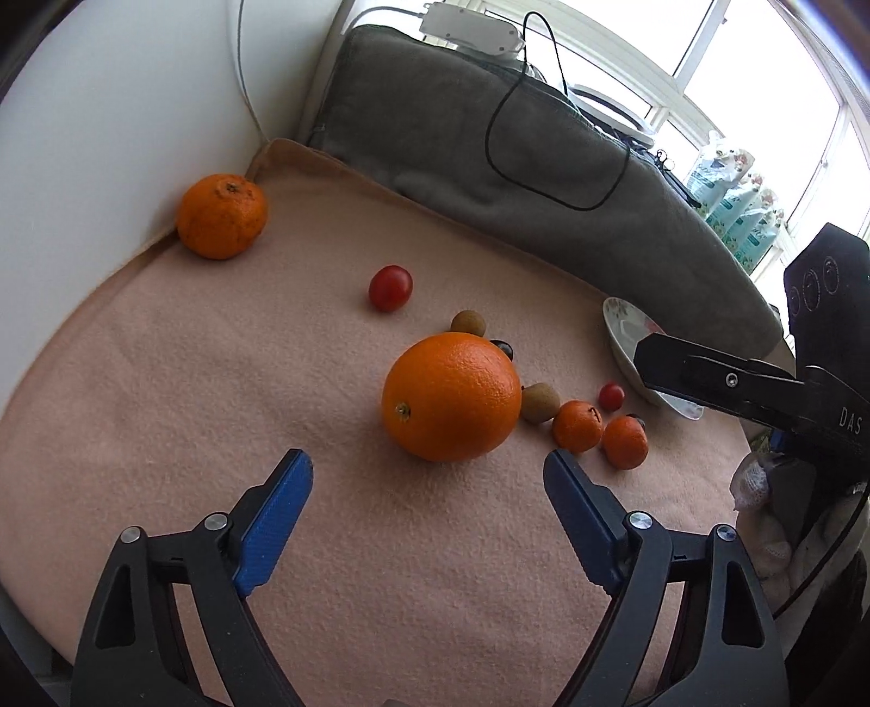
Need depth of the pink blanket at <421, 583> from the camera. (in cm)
Maybe 12.3 centimetres.

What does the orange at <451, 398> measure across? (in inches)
The orange at <451, 398>: about 2.5 inches.

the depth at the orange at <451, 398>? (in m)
I'd estimate 0.134 metres.

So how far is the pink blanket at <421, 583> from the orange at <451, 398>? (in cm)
8.3 centimetres

